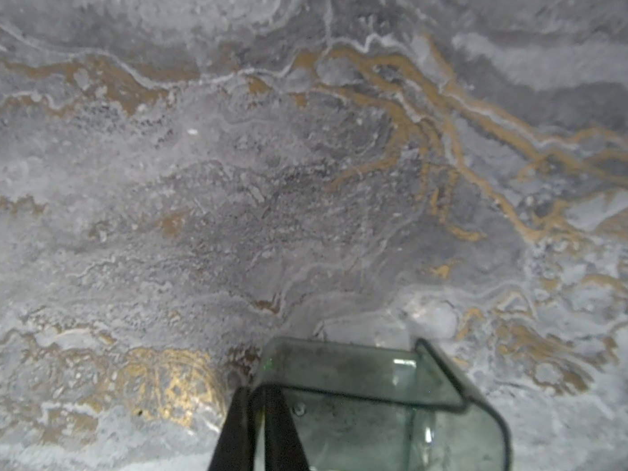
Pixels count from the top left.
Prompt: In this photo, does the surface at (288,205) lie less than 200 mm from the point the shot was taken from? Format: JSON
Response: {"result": true}

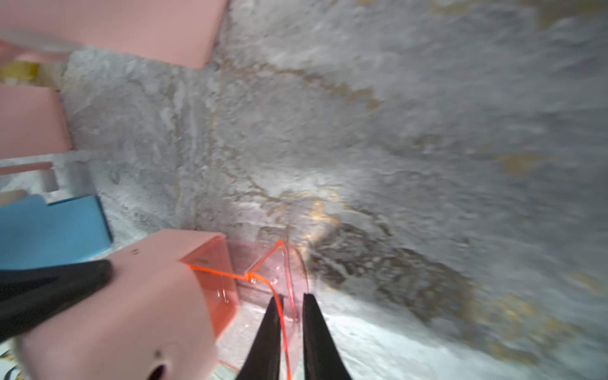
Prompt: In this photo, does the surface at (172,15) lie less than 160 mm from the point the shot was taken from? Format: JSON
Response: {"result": true}

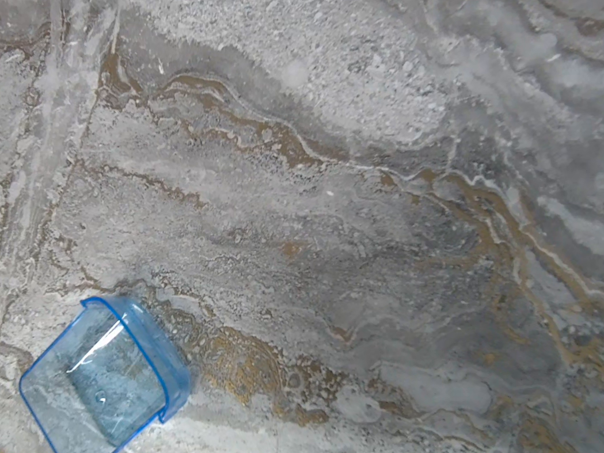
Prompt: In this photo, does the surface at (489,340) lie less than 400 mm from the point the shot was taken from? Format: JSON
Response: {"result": true}

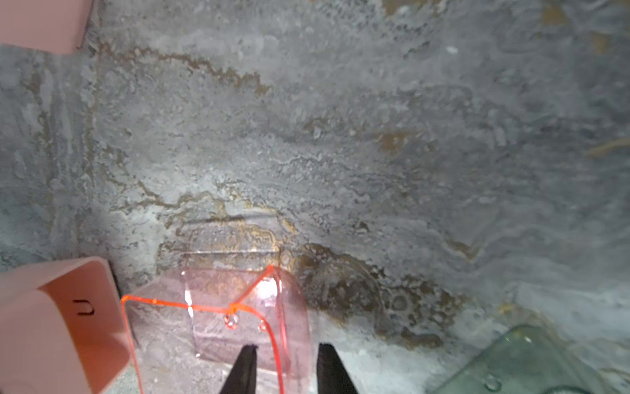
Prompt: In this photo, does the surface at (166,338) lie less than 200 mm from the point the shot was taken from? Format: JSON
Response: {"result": true}

